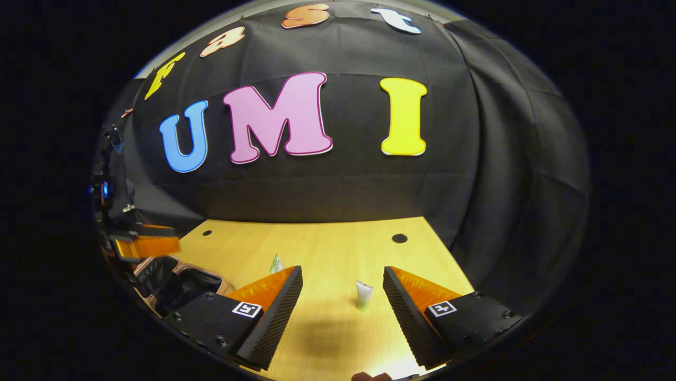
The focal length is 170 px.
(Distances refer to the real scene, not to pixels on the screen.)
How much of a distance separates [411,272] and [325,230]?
35.4cm

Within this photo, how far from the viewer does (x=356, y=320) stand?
0.267 meters

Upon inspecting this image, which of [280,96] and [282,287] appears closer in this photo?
[282,287]

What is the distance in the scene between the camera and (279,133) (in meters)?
0.479

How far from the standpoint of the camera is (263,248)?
52.1 centimetres

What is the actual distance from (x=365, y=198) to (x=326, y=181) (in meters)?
0.159

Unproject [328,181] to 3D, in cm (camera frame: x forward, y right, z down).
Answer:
(57.1, -3.5, -5.2)

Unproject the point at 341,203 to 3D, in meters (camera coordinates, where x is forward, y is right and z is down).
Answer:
(0.618, 0.010, 0.036)

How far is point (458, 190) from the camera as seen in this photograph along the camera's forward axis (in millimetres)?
610

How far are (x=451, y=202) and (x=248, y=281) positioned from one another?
0.841m

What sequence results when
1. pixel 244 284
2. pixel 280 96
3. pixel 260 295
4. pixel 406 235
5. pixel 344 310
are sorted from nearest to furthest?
1. pixel 260 295
2. pixel 344 310
3. pixel 244 284
4. pixel 280 96
5. pixel 406 235

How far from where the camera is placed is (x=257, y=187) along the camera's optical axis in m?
0.572

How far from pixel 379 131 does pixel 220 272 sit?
2.385ft

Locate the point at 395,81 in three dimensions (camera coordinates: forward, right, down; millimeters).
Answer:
(424, 189, -430)

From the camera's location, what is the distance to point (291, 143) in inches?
19.62

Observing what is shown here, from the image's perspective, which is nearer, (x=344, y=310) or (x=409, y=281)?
(x=409, y=281)

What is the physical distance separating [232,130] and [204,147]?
15.8 centimetres

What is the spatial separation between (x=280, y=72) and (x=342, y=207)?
0.592 m

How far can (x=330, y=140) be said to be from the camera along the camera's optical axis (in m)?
0.503

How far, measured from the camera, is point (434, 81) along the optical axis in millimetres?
416

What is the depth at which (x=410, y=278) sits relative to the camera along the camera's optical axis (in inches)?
4.35

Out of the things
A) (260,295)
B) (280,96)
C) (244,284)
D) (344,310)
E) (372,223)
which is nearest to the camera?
(260,295)

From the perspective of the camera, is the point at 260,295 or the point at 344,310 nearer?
the point at 260,295
